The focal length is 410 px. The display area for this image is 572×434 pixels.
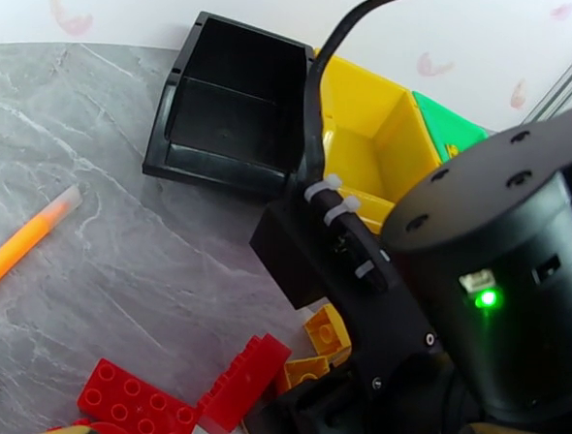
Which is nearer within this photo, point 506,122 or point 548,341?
point 548,341

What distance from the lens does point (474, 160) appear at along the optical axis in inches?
4.05

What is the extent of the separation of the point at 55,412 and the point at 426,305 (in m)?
0.206

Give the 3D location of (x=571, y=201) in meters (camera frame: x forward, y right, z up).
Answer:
(0.069, 0.059, 0.005)

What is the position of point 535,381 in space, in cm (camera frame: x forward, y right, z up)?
(7.8, 6.1, -3.8)

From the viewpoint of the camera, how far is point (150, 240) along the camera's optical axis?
0.908 ft

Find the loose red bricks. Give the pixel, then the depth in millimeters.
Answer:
(139, 406), 187 millimeters

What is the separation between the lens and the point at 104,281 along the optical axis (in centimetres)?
24.4

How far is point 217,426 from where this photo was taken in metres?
0.192

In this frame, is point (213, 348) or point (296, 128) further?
point (296, 128)

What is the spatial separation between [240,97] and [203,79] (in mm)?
45

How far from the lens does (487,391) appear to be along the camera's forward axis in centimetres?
8.7

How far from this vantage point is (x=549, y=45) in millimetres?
530

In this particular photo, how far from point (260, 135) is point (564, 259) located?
1.124ft

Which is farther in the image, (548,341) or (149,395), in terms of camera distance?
(149,395)

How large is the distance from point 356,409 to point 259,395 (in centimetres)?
8.3

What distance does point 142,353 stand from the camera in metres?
0.226

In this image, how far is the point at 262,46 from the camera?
0.380 m
